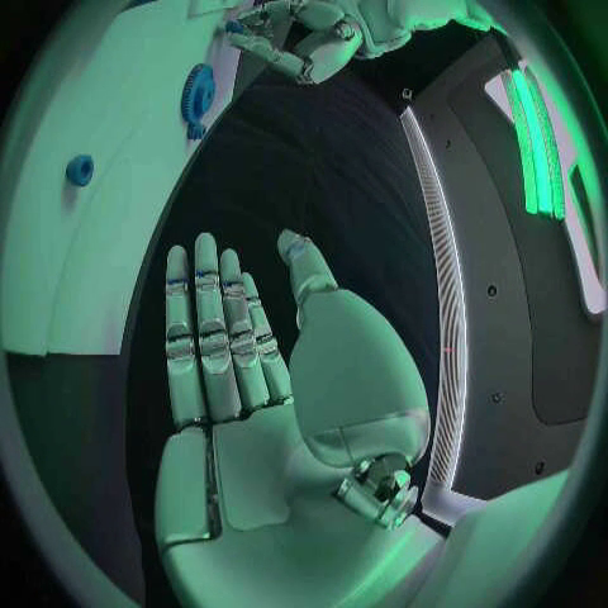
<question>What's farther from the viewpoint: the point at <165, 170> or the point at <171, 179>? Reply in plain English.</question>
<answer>From the camera's viewpoint, the farther of the point at <165, 170> and the point at <171, 179> is the point at <171, 179>.</answer>
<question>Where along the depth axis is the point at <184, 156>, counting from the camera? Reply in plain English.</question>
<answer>From the lens, the point at <184, 156> is about 16.2 centimetres away.</answer>
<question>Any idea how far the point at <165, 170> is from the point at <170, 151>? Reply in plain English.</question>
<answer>The point at <165, 170> and the point at <170, 151> sit about 1.8 centimetres from each other.</answer>
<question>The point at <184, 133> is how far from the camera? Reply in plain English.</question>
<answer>The range from the camera to the point at <184, 133> is 13.8 centimetres.</answer>
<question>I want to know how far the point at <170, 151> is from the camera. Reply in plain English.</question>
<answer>The depth of the point at <170, 151> is 12.7 centimetres.</answer>
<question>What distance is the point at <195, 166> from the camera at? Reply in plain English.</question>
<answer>The estimated depth of the point at <195, 166> from the camera is 20.5 centimetres.</answer>
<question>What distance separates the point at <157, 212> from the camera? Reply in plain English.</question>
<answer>The distance between the lens and the point at <157, 212> is 15.0 centimetres.</answer>
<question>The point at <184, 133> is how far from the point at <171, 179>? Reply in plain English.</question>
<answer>distance from the point at <171, 179> to the point at <184, 133> is roughly 4.8 centimetres</answer>
